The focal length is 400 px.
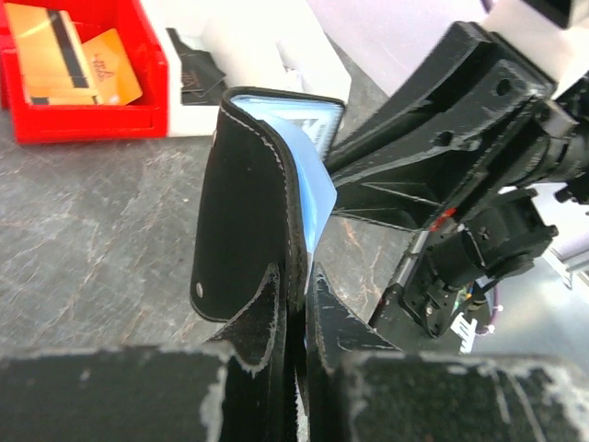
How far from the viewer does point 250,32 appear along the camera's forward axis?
0.442 metres

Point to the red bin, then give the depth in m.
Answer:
(81, 123), 0.326 m

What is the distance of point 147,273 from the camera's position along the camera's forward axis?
0.332 meters

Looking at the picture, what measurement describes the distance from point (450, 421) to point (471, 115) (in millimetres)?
177

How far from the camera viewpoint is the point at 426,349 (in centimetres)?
44.9

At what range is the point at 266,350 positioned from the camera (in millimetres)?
73

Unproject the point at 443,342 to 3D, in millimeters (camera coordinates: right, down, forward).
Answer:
(177, 144, 468)

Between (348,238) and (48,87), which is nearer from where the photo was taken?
(48,87)

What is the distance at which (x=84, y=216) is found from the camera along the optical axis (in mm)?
328

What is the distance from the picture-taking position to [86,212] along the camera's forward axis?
0.331 m

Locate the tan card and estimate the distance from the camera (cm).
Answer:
(106, 70), 38.1 cm

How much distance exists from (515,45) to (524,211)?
0.903 ft

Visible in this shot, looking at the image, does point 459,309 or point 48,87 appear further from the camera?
point 459,309

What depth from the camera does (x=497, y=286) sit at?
58.7 cm

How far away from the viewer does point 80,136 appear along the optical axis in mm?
330

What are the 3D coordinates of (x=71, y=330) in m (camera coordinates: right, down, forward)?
(-0.159, 0.078, 0.284)

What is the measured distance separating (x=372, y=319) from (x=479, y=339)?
0.175 meters

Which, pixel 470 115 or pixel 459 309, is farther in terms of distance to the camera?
pixel 459 309

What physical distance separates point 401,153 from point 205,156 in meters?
0.277
